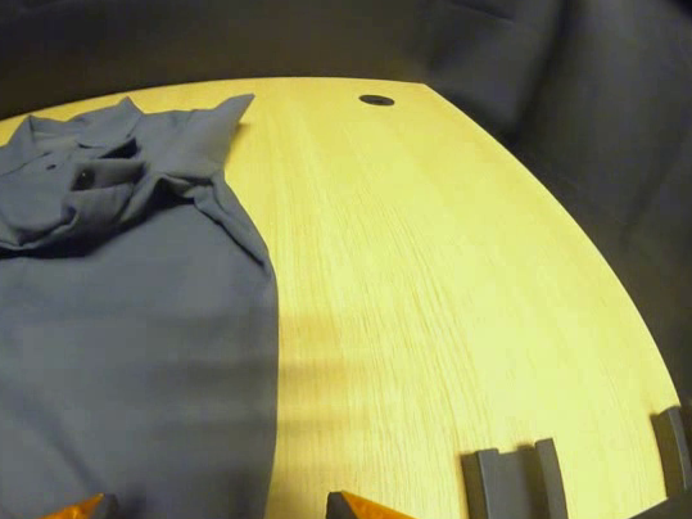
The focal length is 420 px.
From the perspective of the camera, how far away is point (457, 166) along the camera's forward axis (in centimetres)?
47.1

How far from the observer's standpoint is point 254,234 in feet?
1.01

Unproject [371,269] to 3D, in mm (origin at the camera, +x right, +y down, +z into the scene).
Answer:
(19, 8, 307)

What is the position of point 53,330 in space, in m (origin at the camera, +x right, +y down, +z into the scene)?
(-0.184, 0.047, 0.210)

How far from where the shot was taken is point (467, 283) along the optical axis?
0.31 meters

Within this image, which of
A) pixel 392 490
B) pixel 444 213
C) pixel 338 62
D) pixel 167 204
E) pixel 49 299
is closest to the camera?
pixel 392 490

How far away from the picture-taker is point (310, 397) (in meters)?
0.22

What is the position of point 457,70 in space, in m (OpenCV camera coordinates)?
(0.247, -0.415, 0.707)

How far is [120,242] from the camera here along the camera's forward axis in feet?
0.97

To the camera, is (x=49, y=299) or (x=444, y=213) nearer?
(x=49, y=299)

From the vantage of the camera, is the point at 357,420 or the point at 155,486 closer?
the point at 155,486

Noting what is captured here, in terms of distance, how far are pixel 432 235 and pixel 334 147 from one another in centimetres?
19.2

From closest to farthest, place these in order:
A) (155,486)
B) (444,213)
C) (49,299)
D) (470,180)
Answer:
1. (155,486)
2. (49,299)
3. (444,213)
4. (470,180)

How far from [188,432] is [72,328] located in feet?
0.38

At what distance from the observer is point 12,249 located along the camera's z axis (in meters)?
0.25

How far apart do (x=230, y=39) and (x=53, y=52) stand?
11.88 inches

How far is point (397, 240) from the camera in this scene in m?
0.34

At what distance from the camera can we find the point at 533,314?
11.56 inches

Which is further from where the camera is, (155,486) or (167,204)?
(167,204)

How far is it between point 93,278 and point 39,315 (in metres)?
0.05

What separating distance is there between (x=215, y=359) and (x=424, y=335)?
134mm

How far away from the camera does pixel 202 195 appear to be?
1.134 feet

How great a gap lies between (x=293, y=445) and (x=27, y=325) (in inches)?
7.73
